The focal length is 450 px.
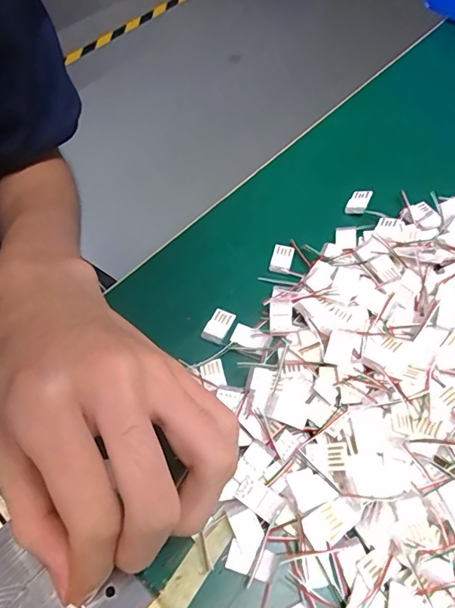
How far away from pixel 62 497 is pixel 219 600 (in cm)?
8.2

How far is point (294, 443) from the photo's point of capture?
19.6cm

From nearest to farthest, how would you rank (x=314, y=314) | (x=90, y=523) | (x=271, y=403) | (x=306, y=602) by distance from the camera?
(x=90, y=523)
(x=306, y=602)
(x=271, y=403)
(x=314, y=314)

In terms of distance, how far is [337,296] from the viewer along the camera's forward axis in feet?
0.763

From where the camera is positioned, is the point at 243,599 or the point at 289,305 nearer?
the point at 243,599

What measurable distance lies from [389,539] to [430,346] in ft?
0.279

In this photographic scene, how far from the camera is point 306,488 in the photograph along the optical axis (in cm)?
18.3

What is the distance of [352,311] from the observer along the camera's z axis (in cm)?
23.0

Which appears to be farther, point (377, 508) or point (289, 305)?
point (289, 305)

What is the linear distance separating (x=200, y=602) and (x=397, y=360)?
0.132m

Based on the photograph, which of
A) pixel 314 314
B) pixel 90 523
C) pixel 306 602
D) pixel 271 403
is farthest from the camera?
pixel 314 314

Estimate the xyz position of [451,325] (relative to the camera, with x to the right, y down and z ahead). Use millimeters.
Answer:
(108, 11, 218)

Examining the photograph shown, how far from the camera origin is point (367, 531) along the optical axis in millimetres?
176

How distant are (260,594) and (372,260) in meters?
0.170

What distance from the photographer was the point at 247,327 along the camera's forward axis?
0.237 meters

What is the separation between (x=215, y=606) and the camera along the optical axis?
6.76 inches

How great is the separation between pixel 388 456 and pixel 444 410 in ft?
0.102

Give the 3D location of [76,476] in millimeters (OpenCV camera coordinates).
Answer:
(-48, 55, 139)

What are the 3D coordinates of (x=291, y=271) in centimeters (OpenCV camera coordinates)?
(3.6, -1.8, 25.6)

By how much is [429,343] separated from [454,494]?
2.64 inches

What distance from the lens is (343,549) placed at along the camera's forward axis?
0.178 meters

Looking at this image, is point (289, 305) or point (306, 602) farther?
point (289, 305)

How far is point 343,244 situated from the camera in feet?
0.874
